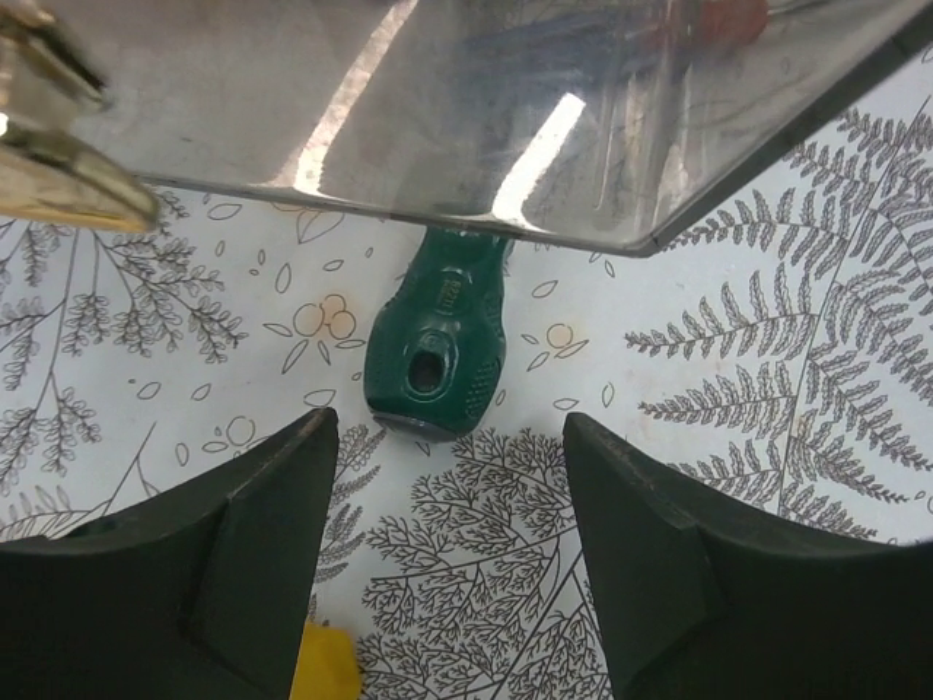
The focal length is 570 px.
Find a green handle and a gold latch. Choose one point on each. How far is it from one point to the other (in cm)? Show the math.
Green handle: pixel (435, 353), depth ≈ 13.1 cm
Gold latch: pixel (56, 181), depth ≈ 5.0 cm
Difference across the image ≈ 3.4 cm
Depth difference = 13.1 - 5.0 = 8.1 cm
Distance = √(difference across the image² + depth difference²) = √(3.4² + 8.1²) = 8.8 cm
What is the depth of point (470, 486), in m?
0.158
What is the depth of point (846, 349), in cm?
16.2
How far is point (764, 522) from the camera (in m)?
0.078
